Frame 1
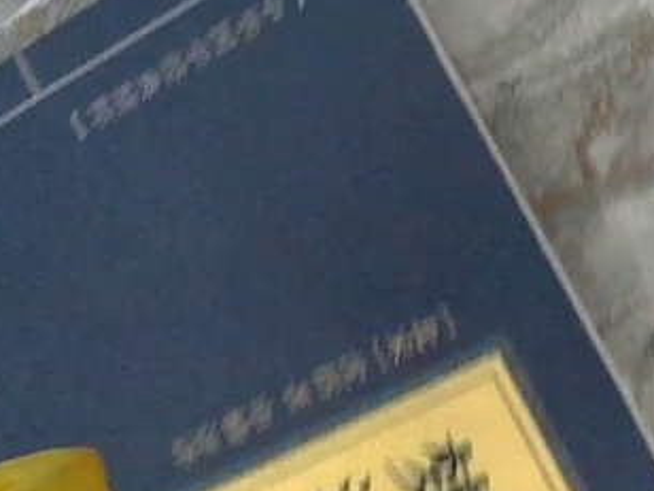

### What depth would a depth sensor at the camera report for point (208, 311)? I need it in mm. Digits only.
150

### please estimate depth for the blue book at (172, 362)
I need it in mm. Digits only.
153

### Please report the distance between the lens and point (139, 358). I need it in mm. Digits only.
155

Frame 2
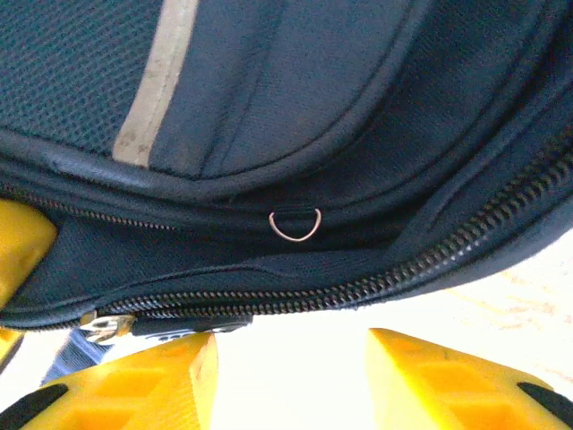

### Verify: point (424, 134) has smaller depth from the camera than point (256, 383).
Yes

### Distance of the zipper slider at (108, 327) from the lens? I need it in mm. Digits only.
93

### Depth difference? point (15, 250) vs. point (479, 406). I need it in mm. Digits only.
34

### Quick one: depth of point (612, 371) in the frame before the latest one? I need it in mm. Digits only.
131

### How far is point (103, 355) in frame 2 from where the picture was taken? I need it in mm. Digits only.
199

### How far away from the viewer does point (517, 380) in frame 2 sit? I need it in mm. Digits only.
64

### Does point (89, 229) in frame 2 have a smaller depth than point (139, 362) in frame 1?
Yes

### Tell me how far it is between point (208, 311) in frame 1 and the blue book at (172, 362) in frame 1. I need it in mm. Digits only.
12

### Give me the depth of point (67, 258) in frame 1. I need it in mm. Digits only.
157

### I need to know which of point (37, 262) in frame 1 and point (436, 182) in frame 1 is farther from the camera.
point (37, 262) in frame 1

